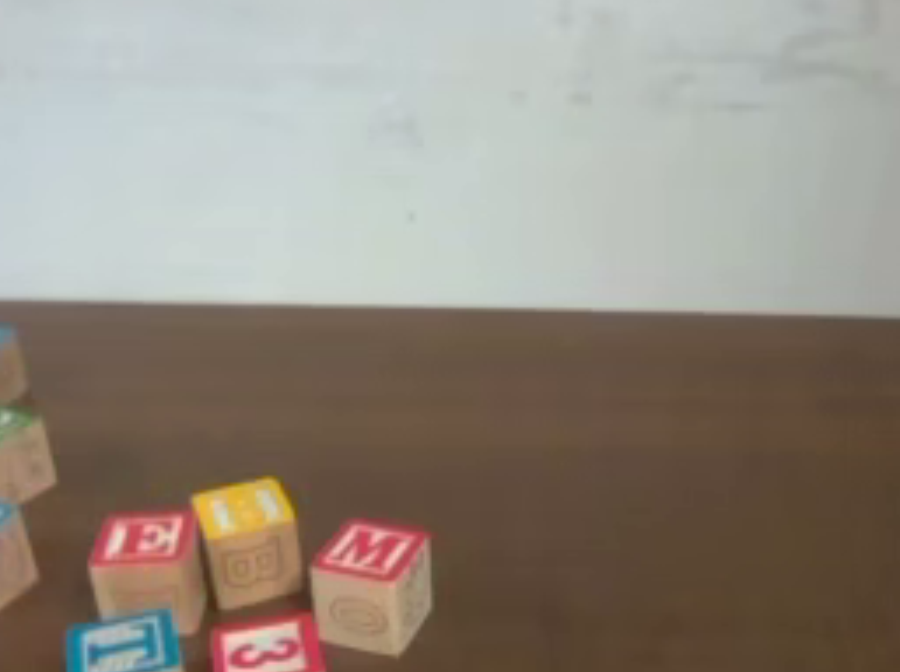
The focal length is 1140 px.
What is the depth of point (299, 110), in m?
0.576
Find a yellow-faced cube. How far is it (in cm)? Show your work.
Position in the image: (246, 512)
Opposite edges: (208, 552), (297, 532)
Size in the image = √((297 - 208)² + (552 - 532)²) = 91 px
True size ≈ 3.0 cm
Distance = focal length · true size / size in the image = 1140 · 3.0 / 91 = 37.6 cm
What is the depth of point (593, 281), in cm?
62.1
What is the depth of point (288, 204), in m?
0.600
